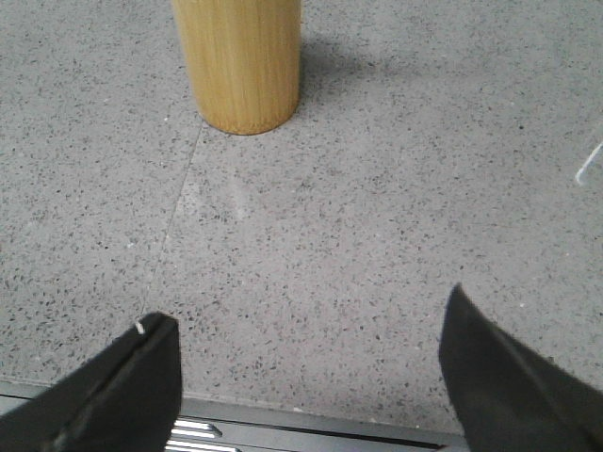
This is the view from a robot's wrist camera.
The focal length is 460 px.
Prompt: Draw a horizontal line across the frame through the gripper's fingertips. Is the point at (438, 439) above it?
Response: No.

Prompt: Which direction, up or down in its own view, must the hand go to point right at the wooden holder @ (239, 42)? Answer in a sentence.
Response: In the wrist camera frame, the gripper points at the wooden holder @ (239, 42) by going up.

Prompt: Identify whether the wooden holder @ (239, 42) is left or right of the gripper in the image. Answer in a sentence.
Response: The wooden holder @ (239, 42) lies to the gripper's left.

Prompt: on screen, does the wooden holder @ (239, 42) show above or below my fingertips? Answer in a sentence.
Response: The wooden holder @ (239, 42) appears above the fingertips in the shot.

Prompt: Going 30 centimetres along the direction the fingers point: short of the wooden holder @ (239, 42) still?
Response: No.

